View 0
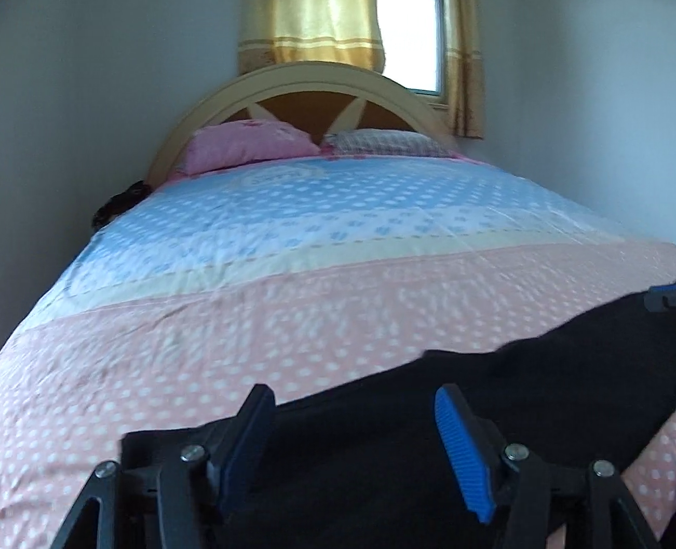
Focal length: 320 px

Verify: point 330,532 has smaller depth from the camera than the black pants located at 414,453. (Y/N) Y
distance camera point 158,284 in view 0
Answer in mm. 403 mm
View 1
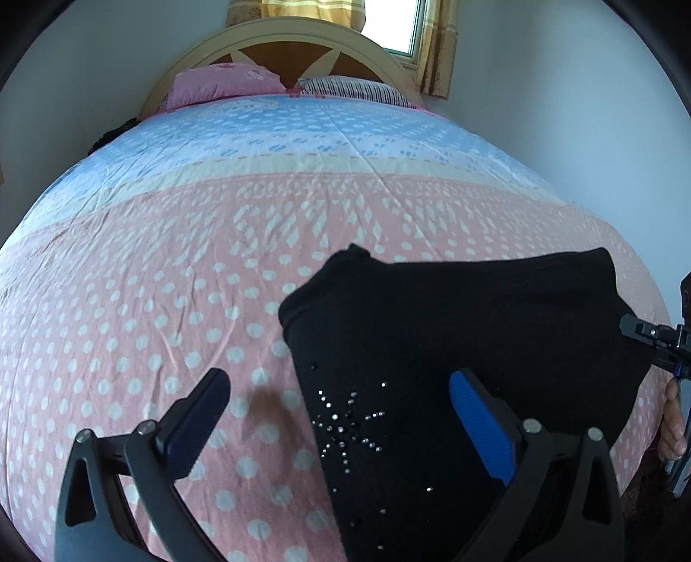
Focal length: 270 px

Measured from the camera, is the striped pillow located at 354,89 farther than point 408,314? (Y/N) Y
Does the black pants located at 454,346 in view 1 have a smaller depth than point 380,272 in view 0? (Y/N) Y
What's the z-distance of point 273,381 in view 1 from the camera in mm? 125 mm
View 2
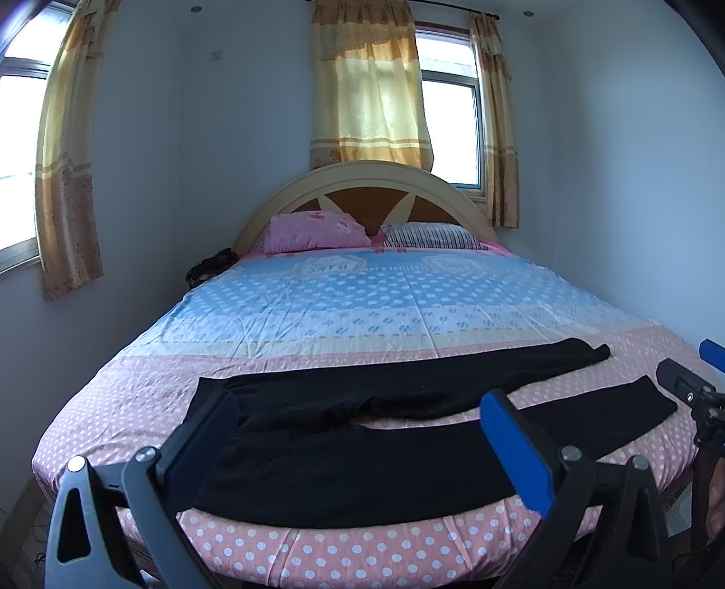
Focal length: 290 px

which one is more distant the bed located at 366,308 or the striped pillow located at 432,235 the striped pillow
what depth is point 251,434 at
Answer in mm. 347 mm
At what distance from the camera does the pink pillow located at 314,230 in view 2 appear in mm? 1567 mm
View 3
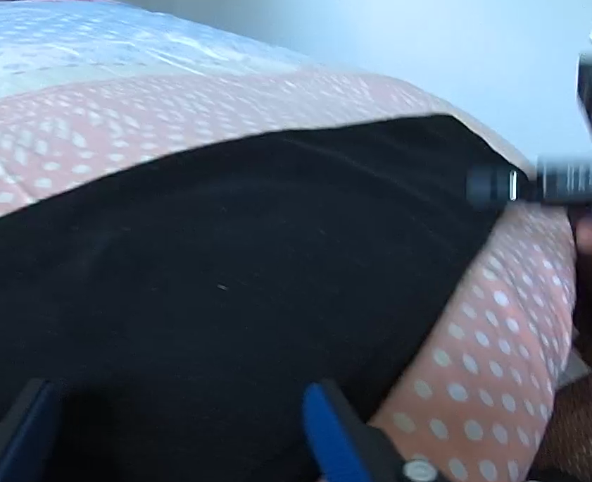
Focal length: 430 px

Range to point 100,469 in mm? 94 mm
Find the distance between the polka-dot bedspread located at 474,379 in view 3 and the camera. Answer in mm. 187 mm
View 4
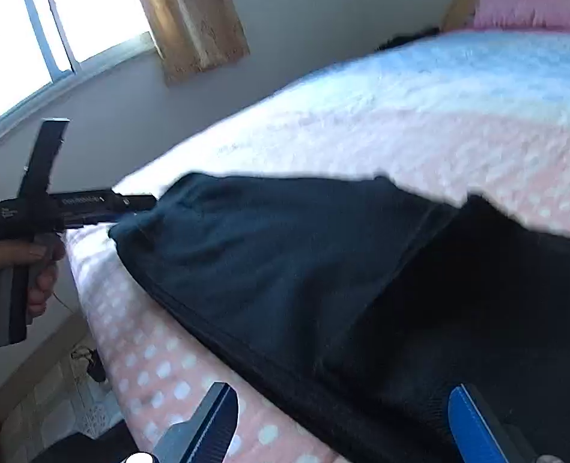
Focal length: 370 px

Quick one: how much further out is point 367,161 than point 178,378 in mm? 151 mm
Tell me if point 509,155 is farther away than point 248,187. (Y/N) N
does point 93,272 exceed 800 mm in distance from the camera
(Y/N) N
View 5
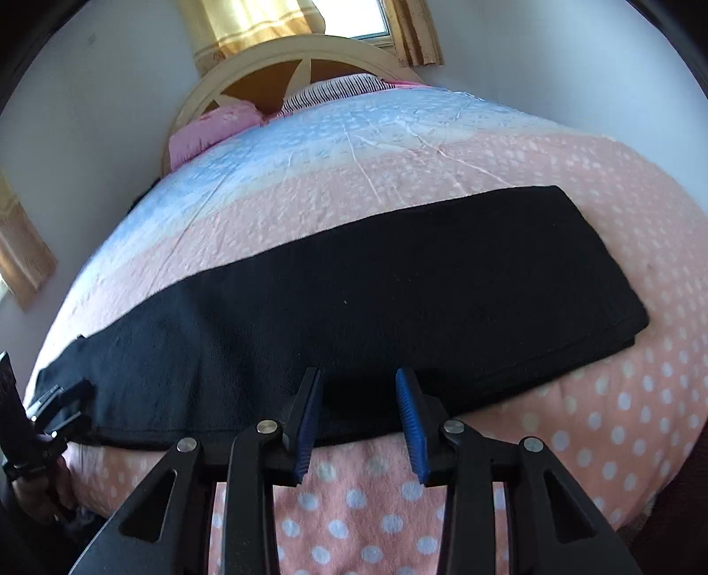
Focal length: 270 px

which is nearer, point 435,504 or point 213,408 point 435,504
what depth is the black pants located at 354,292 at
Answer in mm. 149 mm
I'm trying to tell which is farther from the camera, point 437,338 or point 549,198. point 549,198
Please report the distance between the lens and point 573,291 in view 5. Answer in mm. 112 mm
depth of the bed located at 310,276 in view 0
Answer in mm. 399 mm
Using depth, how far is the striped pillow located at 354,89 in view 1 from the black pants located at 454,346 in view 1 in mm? 1494 mm
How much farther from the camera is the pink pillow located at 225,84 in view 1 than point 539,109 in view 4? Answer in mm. 514 mm
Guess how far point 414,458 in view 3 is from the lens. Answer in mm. 136 mm
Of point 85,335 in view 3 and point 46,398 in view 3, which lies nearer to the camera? point 46,398 in view 3
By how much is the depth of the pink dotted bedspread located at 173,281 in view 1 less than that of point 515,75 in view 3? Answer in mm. 1160 mm
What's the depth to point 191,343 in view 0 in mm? 291 mm
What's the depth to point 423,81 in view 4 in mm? 561 mm
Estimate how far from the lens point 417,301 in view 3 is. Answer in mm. 207 mm
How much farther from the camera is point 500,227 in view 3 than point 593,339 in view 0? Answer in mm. 101 mm
